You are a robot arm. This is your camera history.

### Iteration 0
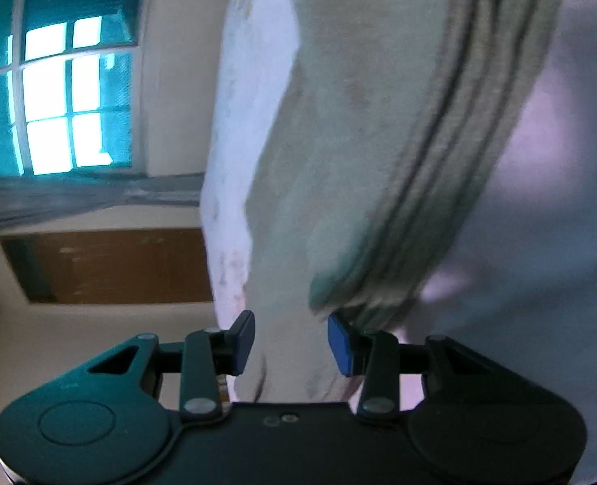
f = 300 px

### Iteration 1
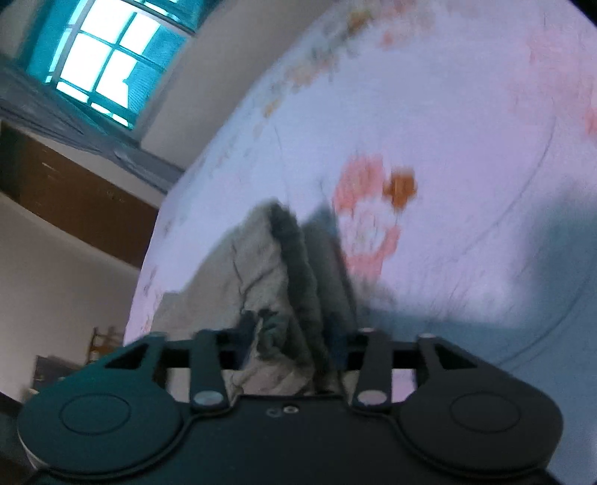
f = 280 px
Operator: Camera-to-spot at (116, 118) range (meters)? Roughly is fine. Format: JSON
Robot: {"value_m": 1.5}
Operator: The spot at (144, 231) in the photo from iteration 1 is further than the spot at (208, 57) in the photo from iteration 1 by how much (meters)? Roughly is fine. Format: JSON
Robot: {"value_m": 0.8}
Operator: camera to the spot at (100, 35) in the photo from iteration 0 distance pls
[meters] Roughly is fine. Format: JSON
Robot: {"value_m": 1.2}
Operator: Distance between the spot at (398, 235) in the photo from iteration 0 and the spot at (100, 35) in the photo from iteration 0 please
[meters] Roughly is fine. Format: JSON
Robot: {"value_m": 2.0}
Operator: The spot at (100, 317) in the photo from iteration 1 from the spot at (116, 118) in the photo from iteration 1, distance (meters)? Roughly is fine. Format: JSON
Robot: {"value_m": 1.7}
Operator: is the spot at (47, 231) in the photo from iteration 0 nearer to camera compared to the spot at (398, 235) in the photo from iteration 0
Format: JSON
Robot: {"value": false}
